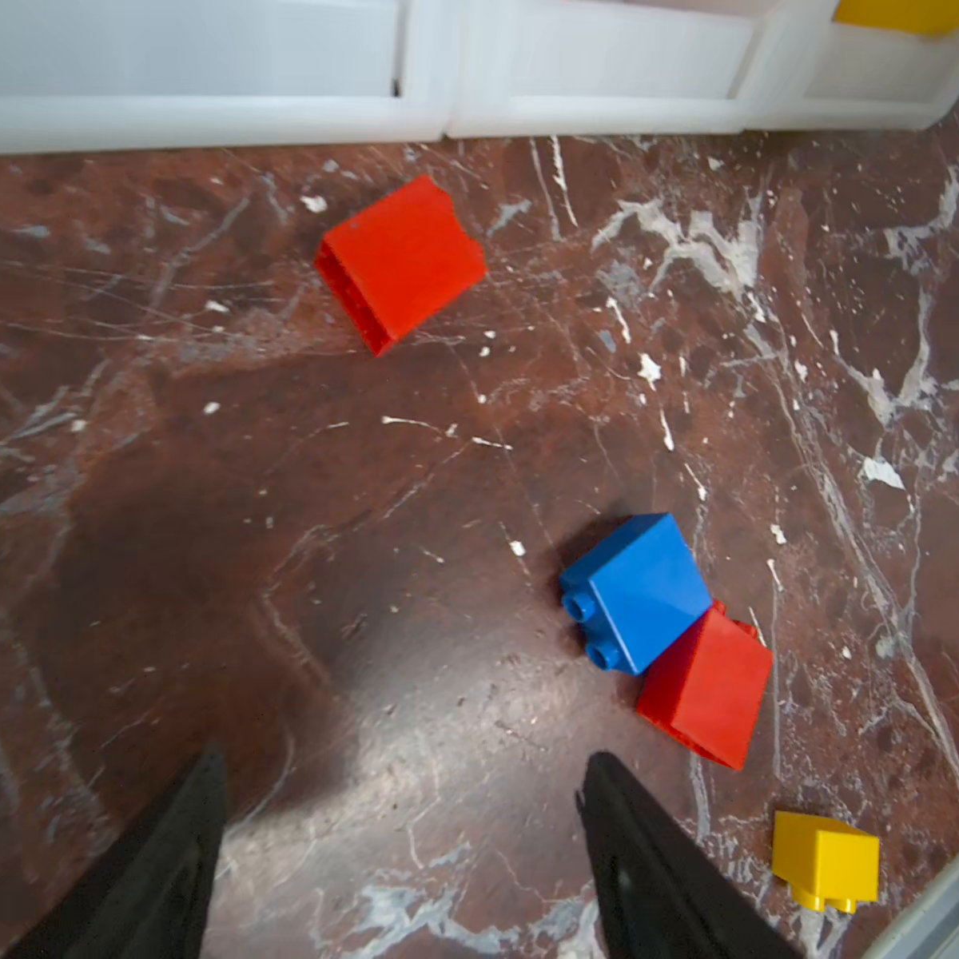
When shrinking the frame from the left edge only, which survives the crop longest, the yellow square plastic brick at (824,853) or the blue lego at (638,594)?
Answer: the yellow square plastic brick
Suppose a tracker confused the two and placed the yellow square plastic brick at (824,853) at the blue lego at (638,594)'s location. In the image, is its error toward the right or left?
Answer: left
